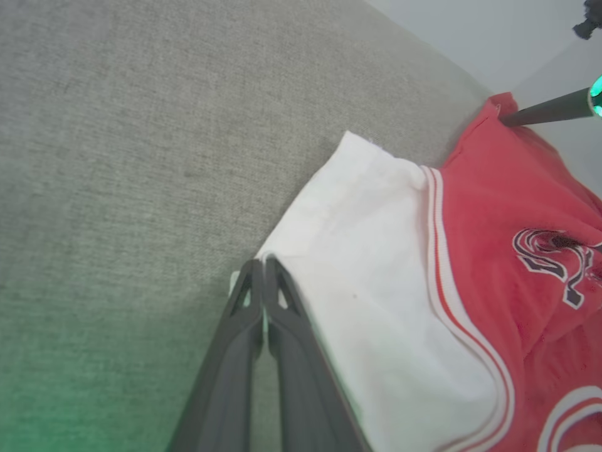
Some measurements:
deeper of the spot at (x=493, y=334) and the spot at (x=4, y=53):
the spot at (x=493, y=334)
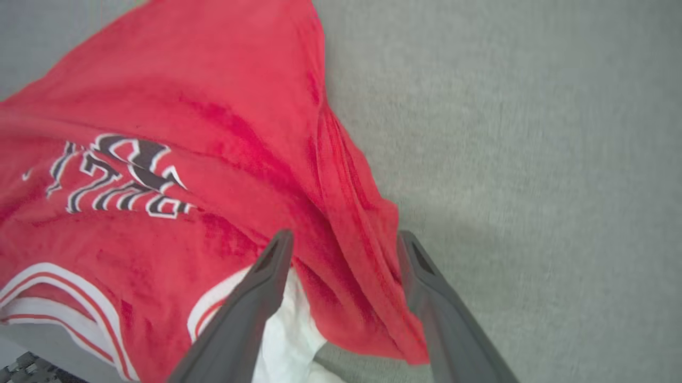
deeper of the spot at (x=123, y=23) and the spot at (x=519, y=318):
the spot at (x=123, y=23)
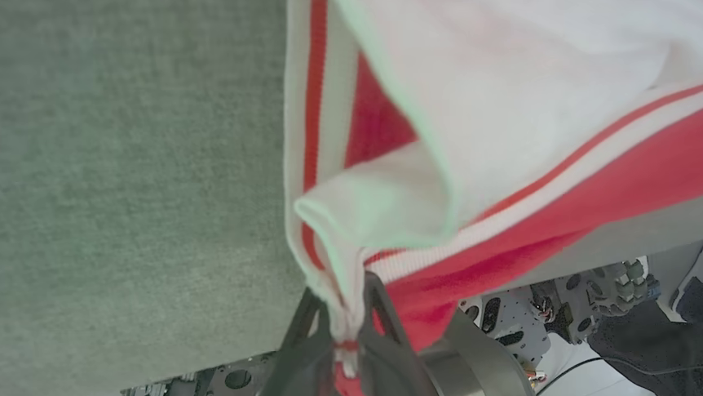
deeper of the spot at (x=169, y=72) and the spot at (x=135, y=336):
the spot at (x=135, y=336)
